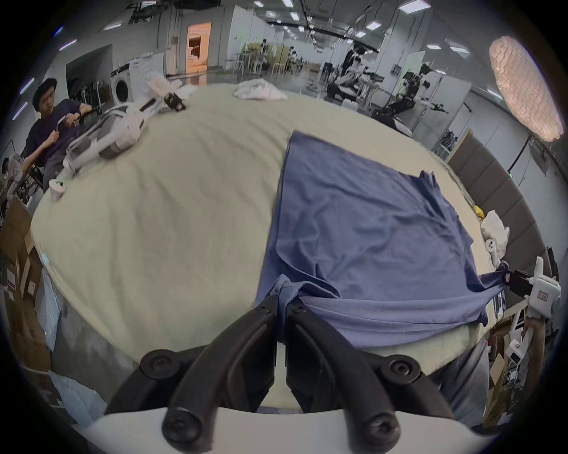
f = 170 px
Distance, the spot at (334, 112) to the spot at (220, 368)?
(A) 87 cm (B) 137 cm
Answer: (A)
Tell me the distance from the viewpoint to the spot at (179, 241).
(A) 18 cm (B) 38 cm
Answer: (A)
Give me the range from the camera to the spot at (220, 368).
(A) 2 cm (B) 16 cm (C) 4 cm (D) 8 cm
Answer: (C)
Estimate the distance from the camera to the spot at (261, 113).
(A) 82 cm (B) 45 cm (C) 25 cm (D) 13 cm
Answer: (B)
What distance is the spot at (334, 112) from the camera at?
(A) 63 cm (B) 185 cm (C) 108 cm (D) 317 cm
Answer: (A)
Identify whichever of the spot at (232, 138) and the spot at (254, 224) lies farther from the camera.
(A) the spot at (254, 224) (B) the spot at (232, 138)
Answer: (B)
